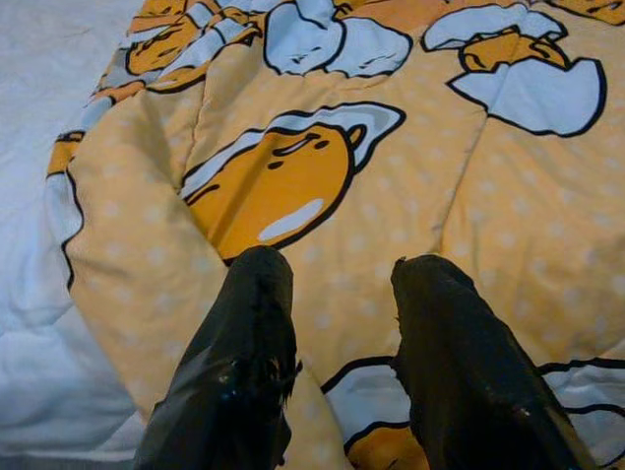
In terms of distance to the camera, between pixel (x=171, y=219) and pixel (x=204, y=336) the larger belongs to pixel (x=171, y=219).
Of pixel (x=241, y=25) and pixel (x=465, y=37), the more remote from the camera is pixel (x=241, y=25).
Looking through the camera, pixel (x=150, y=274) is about 23.8 centimetres away.
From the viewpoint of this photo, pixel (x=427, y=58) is 40.8 centimetres away.
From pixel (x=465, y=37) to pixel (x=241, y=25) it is 28.1 centimetres.
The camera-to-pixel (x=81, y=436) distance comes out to 31.2 centimetres.
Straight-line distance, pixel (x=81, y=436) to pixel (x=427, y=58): 45.8 centimetres.
